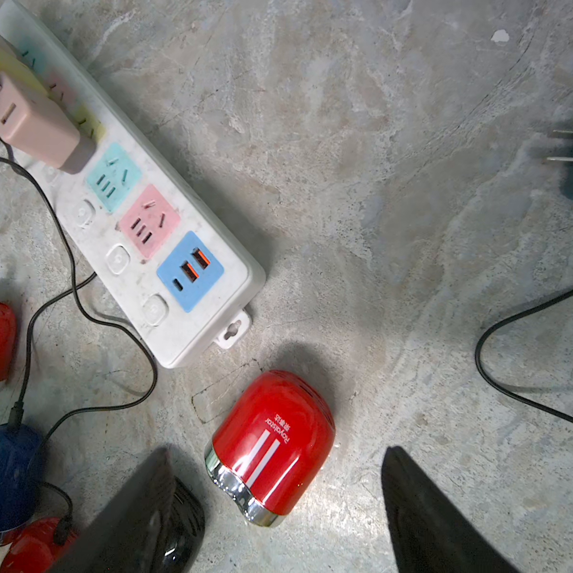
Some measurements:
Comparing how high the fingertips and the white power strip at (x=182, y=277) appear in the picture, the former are lower.
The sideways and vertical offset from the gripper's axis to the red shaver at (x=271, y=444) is 1 millimetre left and 58 millimetres down.
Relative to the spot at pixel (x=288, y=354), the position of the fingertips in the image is lower.
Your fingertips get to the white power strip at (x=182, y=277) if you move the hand 54 millimetres left, 5 millimetres up and 109 millimetres forward.
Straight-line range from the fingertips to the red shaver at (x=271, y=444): 79 millimetres.
